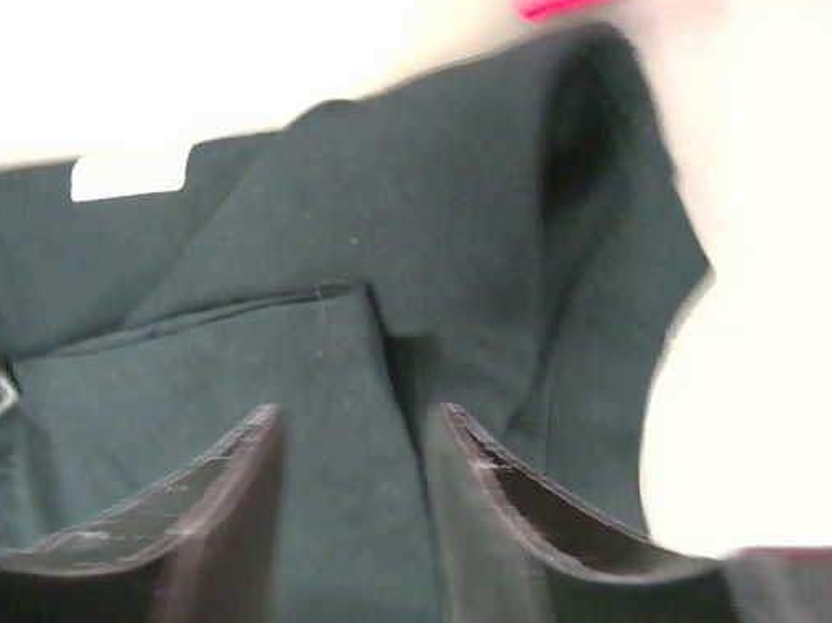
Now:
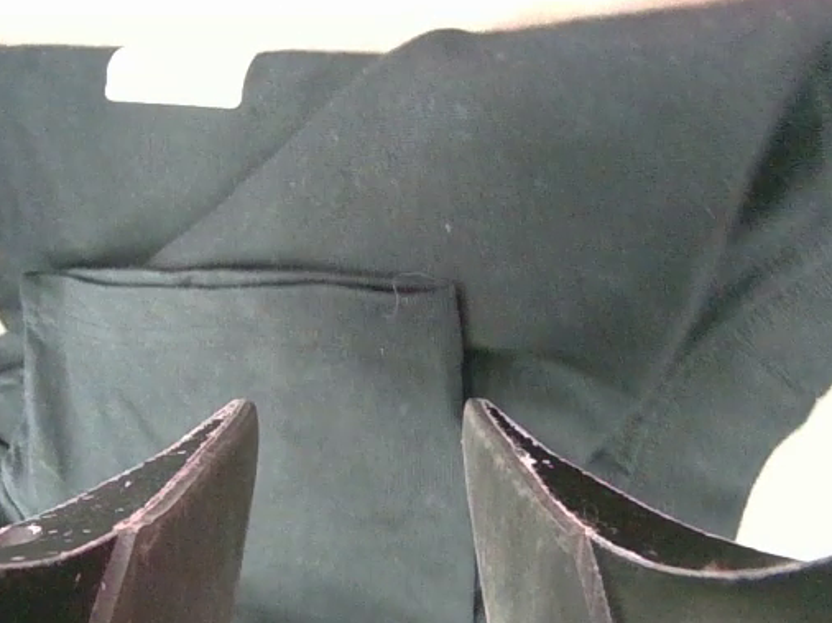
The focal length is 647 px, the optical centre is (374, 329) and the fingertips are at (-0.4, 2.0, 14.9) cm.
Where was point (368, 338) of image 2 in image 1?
[307, 345]
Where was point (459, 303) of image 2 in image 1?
[371, 298]
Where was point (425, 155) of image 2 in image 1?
[326, 188]
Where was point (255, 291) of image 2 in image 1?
[211, 326]
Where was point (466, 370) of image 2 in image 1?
[390, 358]
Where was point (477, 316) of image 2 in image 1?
[387, 307]
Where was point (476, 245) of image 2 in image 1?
[375, 249]
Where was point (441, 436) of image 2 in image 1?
[382, 423]
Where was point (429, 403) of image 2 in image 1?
[367, 394]
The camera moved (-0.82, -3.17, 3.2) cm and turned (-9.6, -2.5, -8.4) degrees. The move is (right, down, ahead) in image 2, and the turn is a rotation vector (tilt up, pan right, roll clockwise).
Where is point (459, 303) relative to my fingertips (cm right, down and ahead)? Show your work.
Match in image 1: (371, 298)
Lens distortion: small
Corrected for the turn = (371, 298) rotated by (9.6, 2.5, 8.4) degrees = (412, 190)
Parallax in y = 190 - 303 = -113 px
Pixels from centre = 190 - 329 = -139 px
Depth = (focal length * move down - pixels from centre * move ahead) / parallax = (647 * (-3.17) - (-139) * 3.2) / (-113) = (-2050.99 - (-444.8)) / (-113) = -1606.19 / (-113) = 14.2 cm
Right of the camera = (x - centre x) * depth / focal length = (459 - 374) * 14.2 / 647 = 1.9 cm
Down from the camera = (y - centre y) * depth / focal length = (303 - 329) * 14.2 / 647 = -0.6 cm
From the fingertips = (right, down, depth) - fingertips = (1.9, -0.6, 14.2) - (-0.4, 2.0, 14.9) = (2.3, -2.6, -0.7) cm
Between the fingers? no
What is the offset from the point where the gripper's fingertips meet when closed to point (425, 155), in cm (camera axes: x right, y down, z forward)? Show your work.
Match in image 1: (326, 188)
Lens distortion: small
Corrected for the turn = (326, 188) rotated by (9.6, 2.5, 8.4) degrees = (383, 66)
Parallax in y = 66 - 155 = -89 px
Pixels from centre = 66 - 329 = -263 px
Depth = (focal length * move down - pixels from centre * move ahead) / parallax = (647 * (-3.17) - (-263) * 3.2) / (-89) = (-2050.99 - (-841.6)) / (-89) = -1209.39 / (-89) = 13.6 cm
Right of the camera = (x - centre x) * depth / focal length = (425 - 374) * 13.6 / 647 = 1.1 cm
Down from the camera = (y - centre y) * depth / focal length = (155 - 329) * 13.6 / 647 = -3.7 cm
From the fingertips = (right, down, depth) - fingertips = (1.1, -3.7, 13.6) - (-0.4, 2.0, 14.9) = (1.5, -5.7, -1.3) cm
Between the fingers? no
